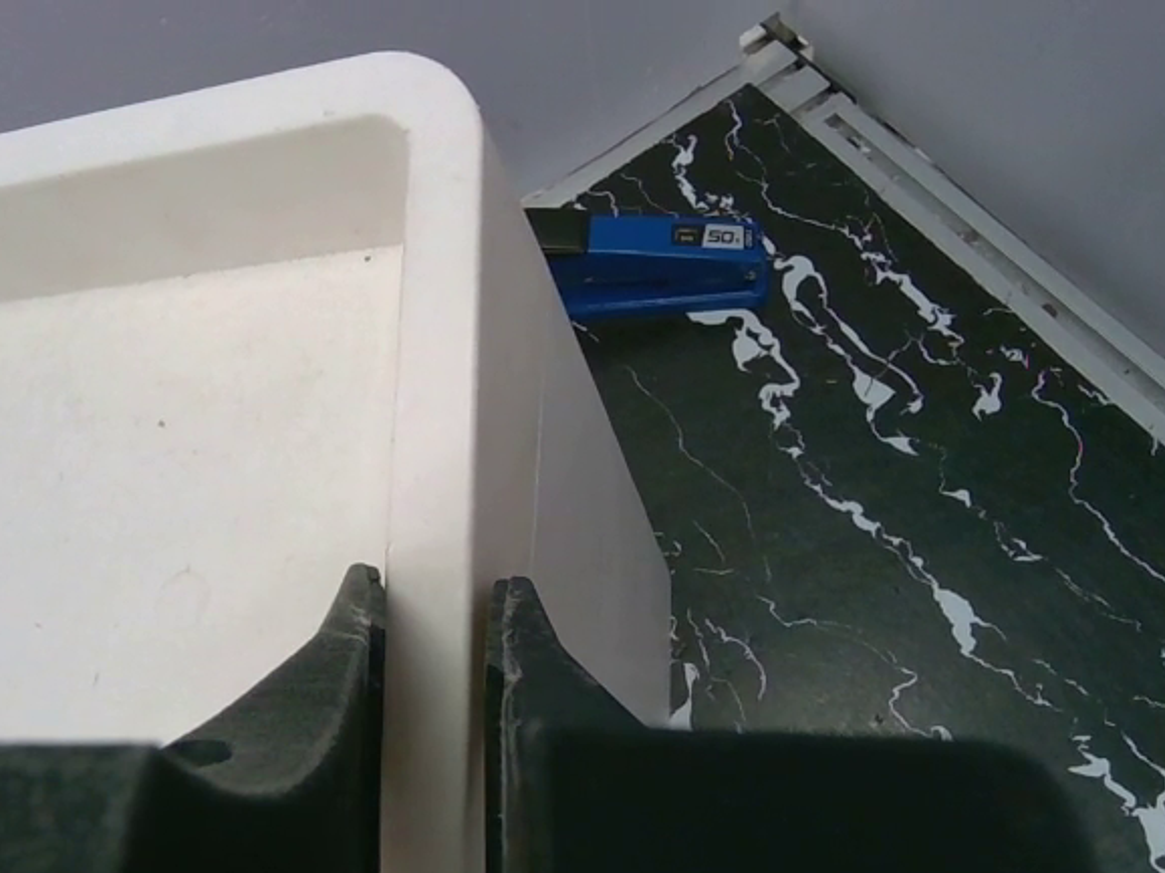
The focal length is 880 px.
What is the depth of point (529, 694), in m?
0.09
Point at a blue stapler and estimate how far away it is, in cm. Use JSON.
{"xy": [639, 263], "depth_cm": 42.5}
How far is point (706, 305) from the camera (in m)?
0.44
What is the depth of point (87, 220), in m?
0.19
